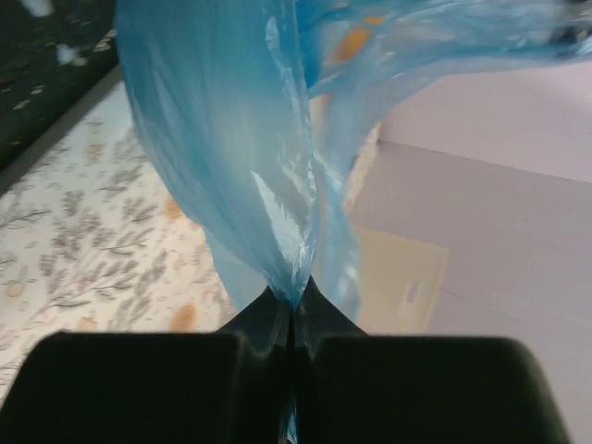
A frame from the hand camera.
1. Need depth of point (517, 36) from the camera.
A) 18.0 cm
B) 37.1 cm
A) 18.0 cm
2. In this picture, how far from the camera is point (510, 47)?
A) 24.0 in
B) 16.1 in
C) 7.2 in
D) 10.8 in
C) 7.2 in
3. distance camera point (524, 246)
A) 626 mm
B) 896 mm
B) 896 mm
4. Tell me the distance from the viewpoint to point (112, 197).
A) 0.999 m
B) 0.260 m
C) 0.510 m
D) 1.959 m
B) 0.260 m
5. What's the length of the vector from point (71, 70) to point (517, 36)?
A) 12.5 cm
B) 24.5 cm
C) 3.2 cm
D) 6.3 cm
B) 24.5 cm
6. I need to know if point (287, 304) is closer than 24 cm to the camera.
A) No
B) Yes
B) Yes
